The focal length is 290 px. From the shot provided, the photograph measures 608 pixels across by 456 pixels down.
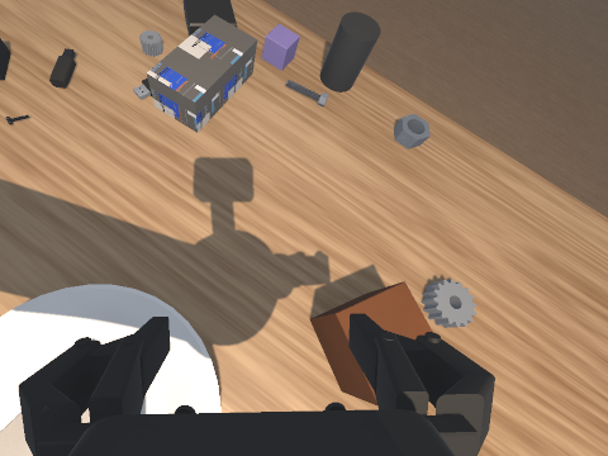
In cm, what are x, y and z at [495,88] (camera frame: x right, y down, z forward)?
(93.0, -69.6, 161.3)

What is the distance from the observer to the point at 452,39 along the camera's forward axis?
5.502 ft

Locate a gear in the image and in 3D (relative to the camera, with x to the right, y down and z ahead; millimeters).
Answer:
(442, 308), at (115, 70, 272)

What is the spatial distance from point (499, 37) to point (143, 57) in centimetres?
212.5

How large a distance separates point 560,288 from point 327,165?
0.268 meters

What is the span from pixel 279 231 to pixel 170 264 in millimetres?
100

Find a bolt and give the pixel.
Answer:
[308,93]

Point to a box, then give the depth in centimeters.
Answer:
(203,72), 26.0 centimeters

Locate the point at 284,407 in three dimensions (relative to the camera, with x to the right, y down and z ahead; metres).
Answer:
(-0.017, 0.136, 0.221)

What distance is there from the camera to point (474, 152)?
380 millimetres

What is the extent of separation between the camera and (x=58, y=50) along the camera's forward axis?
0.273 meters

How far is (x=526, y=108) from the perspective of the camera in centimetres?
161.3

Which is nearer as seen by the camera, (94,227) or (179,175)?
(94,227)

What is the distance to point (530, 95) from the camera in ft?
5.449

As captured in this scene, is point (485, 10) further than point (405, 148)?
Yes

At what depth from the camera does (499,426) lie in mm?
266

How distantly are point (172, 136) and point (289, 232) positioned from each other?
5.91 inches

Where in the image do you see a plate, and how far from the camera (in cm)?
(36, 340), 17.8 cm

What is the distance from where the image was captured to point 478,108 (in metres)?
1.518

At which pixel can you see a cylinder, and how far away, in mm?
[348,51], 311 mm

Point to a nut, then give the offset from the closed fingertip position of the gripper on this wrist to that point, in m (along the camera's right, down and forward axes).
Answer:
(407, 136), offset (0.128, -0.144, 0.221)

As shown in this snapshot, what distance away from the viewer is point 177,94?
24.8 cm
